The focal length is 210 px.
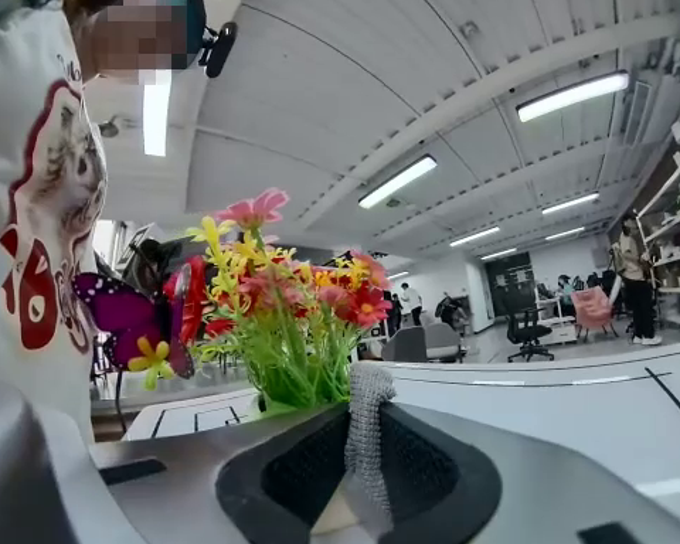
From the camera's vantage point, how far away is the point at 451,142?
7.896 feet

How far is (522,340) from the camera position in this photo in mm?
2199

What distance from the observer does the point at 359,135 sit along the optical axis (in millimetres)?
2329

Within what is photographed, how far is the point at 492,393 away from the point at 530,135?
11.865 ft

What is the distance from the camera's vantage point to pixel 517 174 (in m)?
2.788

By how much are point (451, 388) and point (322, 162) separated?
2992 mm

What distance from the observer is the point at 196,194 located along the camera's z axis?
9.440 ft

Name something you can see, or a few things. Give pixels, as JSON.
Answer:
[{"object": "grey mesh cloth", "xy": [367, 427]}]

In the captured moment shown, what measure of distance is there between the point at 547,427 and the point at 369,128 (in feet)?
9.121

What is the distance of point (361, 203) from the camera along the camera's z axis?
3135mm

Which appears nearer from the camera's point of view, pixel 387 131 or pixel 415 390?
pixel 415 390

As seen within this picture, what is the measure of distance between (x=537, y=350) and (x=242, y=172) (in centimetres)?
471.4

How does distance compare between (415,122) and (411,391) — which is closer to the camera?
(411,391)

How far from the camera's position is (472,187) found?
339.7 cm

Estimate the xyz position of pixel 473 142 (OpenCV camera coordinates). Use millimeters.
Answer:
(1728, -1801, 2353)

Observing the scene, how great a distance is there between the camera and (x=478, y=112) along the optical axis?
6.182 ft

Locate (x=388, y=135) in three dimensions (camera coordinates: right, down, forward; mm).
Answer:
(548, -1661, 2343)

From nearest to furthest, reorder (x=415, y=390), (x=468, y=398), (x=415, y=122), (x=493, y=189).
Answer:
1. (x=468, y=398)
2. (x=415, y=390)
3. (x=415, y=122)
4. (x=493, y=189)
